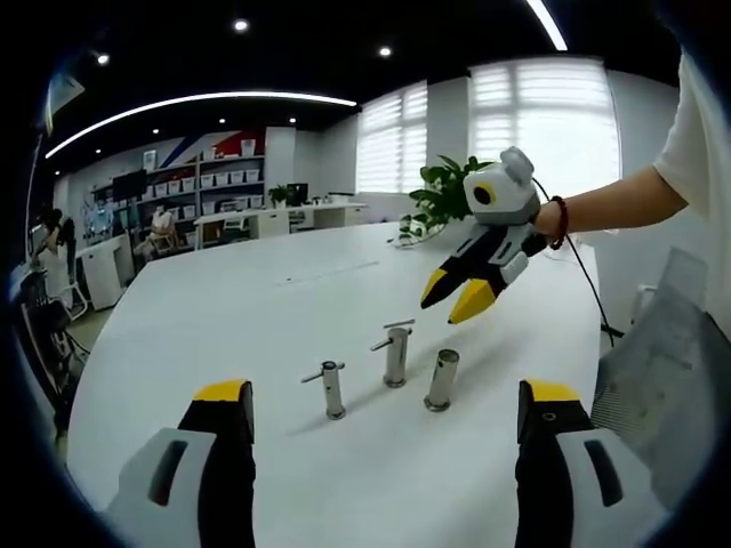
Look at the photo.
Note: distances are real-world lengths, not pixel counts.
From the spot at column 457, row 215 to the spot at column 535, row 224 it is 25.1 inches.
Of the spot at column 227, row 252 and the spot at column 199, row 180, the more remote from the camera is the spot at column 199, row 180.
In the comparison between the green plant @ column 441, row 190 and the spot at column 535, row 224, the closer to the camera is the spot at column 535, row 224.
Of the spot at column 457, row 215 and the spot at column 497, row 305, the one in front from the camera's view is the spot at column 497, row 305.
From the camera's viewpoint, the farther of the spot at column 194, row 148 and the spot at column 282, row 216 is the spot at column 194, row 148.
